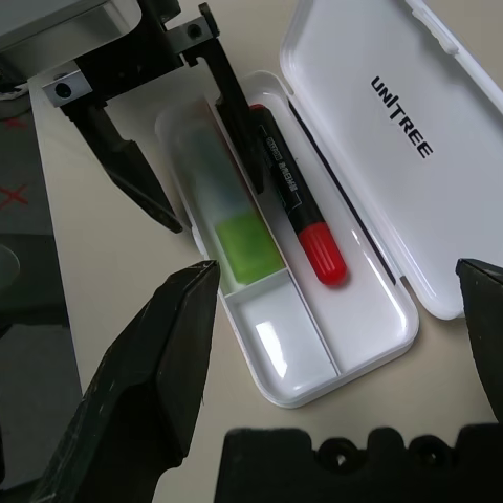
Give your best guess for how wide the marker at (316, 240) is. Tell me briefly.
About 0.6 in, judging by the image.
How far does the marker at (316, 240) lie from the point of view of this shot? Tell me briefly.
The camera is 8.6 in from the marker at (316, 240).
